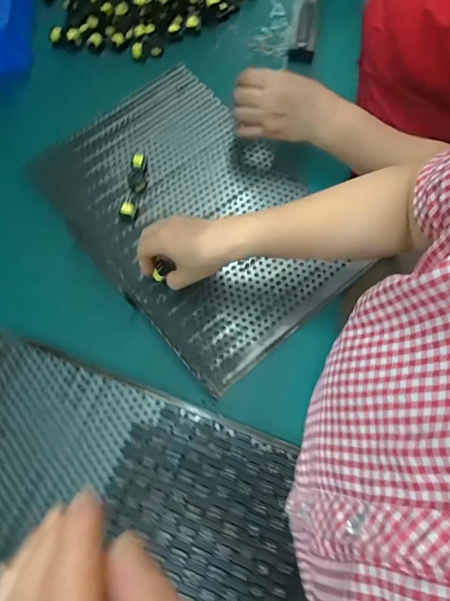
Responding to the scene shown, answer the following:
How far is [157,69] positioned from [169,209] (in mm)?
247

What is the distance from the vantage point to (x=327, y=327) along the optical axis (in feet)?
1.525

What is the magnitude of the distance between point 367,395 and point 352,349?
33 mm

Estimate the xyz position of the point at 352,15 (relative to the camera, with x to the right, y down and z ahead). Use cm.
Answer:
(19.7, -43.9, 60.9)

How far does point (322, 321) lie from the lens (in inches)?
18.44

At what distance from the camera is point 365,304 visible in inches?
9.55

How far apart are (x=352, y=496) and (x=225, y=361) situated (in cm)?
26.4

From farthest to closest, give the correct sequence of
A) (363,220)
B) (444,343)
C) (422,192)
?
1. (363,220)
2. (422,192)
3. (444,343)

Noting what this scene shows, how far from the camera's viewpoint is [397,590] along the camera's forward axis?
0.172 m

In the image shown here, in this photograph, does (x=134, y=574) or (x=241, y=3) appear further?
(x=241, y=3)

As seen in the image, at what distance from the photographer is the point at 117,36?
1.960ft

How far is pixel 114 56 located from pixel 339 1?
0.355 m

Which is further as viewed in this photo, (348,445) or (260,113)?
(260,113)

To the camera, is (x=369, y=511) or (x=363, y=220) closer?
(x=369, y=511)

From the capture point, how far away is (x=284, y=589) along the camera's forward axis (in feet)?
1.274

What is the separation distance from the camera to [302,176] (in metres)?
0.542

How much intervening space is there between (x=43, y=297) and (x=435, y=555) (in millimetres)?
750

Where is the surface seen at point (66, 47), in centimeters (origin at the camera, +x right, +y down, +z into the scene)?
(-23.9, -38.0, 59.5)

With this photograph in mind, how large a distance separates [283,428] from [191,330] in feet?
0.509

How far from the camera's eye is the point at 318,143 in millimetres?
488

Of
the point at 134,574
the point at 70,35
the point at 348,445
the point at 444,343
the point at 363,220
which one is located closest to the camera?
the point at 134,574

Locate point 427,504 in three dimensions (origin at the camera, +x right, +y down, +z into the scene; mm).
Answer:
(90, 90, 175)

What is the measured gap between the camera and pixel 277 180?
0.541 metres
